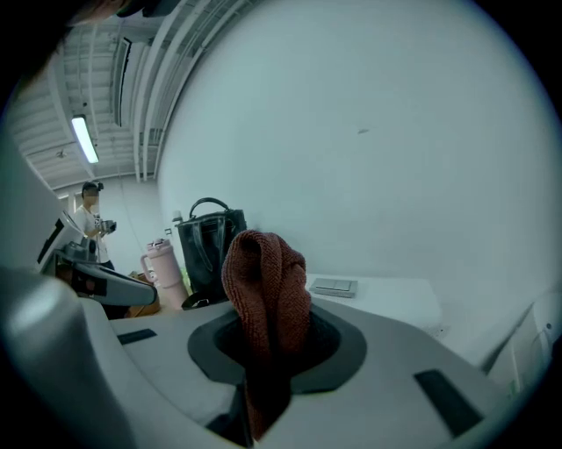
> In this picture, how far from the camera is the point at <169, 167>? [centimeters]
The point at <169, 167> has a depth from the camera of 144.8 cm.
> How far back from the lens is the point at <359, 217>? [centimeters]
Looking through the camera, the point at <359, 217> is about 30.9 cm away.
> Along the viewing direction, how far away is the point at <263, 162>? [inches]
The distance from the camera to the point at <263, 162> is 18.6 in.
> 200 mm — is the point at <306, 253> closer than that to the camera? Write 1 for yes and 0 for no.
0
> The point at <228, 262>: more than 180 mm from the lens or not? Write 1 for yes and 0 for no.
0
